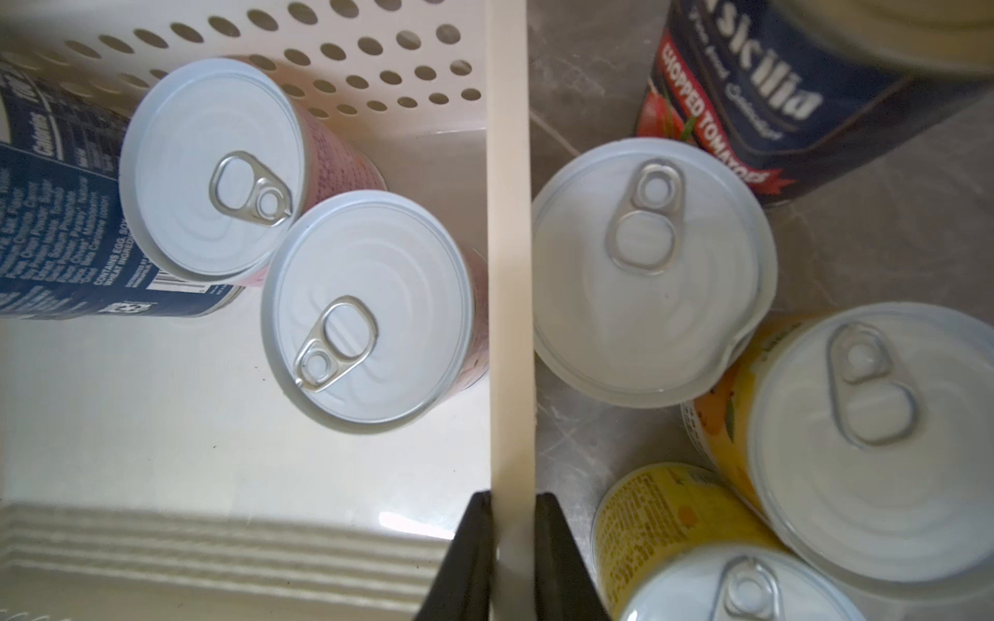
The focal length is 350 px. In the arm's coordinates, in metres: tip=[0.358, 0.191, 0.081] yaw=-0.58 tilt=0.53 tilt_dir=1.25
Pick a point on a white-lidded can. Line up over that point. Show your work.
White-lidded can: pixel (654, 269)
Going straight down, the gripper lands at: (509, 512)
Offset right in the image ≈ 0.041 m
Offset up in the image ≈ 0.064 m
Image right, in the arm's axes = (cos(yaw), sin(yaw)) = (cos(-0.58), sin(-0.58)) = (0.836, -0.548)
Image up, in the arm's axes = (-sin(yaw), cos(yaw)) = (0.548, 0.836)
Move = offset right * image right + offset up * image up = 0.041 * (0.836, -0.548) + 0.064 * (0.548, 0.836) = (0.069, 0.031) m
Goal = tip + move = (0.358, 0.191) + (0.069, 0.031) = (0.427, 0.222) m
Distance to move = sqrt(0.069^2 + 0.031^2) = 0.076 m
Already lined up (within 0.02 m)? 0.076 >= 0.02, so no
